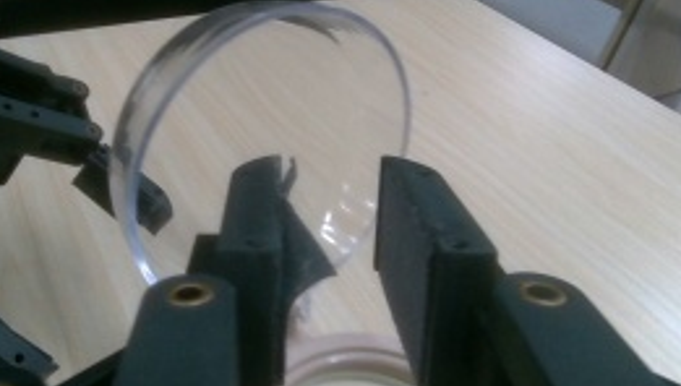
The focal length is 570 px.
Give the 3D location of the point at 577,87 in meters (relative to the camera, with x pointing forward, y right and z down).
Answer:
(0.516, 0.206, -0.093)

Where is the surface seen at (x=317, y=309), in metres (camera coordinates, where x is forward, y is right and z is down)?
(0.285, -0.012, 0.057)

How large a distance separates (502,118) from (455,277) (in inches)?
15.77

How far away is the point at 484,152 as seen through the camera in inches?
16.32

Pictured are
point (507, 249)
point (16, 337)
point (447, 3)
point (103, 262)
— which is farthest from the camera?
point (447, 3)

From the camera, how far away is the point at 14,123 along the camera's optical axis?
19.4cm

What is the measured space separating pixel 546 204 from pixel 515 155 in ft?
0.168

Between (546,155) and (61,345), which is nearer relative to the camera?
(61,345)

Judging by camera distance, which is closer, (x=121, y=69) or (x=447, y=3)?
(x=121, y=69)

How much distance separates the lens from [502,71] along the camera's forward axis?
515 mm

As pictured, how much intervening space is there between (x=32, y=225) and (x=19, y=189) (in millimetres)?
32

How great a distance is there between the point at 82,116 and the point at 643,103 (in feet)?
1.540

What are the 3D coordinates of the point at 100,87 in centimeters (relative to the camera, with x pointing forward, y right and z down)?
(38.8, -17.2, -7.6)

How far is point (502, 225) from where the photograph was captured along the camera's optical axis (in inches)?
14.11

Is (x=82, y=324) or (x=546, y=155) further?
(x=546, y=155)

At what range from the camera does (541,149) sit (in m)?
0.431

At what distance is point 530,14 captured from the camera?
1.634 metres

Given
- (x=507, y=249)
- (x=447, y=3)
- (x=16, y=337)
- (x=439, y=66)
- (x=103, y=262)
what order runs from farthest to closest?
(x=447, y=3)
(x=439, y=66)
(x=507, y=249)
(x=103, y=262)
(x=16, y=337)

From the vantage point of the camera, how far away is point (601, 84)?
0.530 m

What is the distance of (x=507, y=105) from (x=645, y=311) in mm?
200

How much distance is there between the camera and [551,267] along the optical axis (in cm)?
33.8

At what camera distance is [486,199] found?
14.81 inches

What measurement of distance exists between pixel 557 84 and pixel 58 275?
17.01 inches
